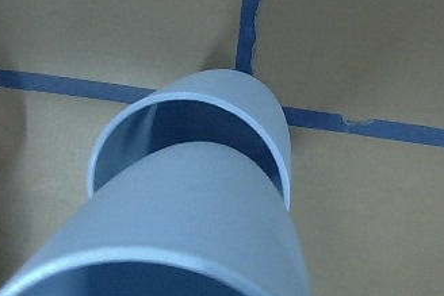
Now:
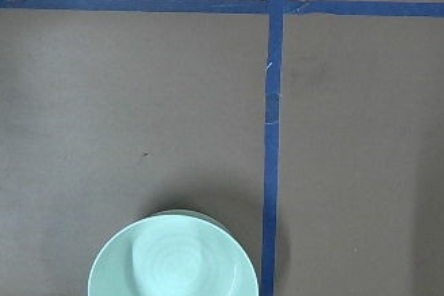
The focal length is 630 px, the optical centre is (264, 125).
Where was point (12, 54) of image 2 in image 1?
[338, 189]
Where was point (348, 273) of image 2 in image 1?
out of view
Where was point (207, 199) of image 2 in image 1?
out of view
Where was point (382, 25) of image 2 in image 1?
out of view
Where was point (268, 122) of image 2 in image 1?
out of view
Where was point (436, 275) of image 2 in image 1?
out of view
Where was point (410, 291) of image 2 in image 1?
out of view
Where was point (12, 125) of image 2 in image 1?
[320, 270]
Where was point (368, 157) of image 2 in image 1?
out of view
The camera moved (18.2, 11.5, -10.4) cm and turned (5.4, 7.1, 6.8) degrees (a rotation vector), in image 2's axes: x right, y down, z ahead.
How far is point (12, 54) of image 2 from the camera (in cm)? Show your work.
Match in image 1: (338, 189)
Lens distortion: small
Without the rotation = (338, 189) rotated by (-5.4, -7.1, -6.8) degrees = (271, 244)
Parallax in x = 271 - 12 = 259 px
Pixels from centre = 271 - 264 = 7 px
Depth = (focal length · move right - pixels from centre · move ahead) / parallax = (630 · 18.2 - 7 · (-10.4)) / 259 = (11466 - (-72.8)) / 259 = 11538.8 / 259 = 44.6 cm
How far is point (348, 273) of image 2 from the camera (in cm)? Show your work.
Match in image 1: out of view, so can't triangulate
Depth ≈ 48.4 cm
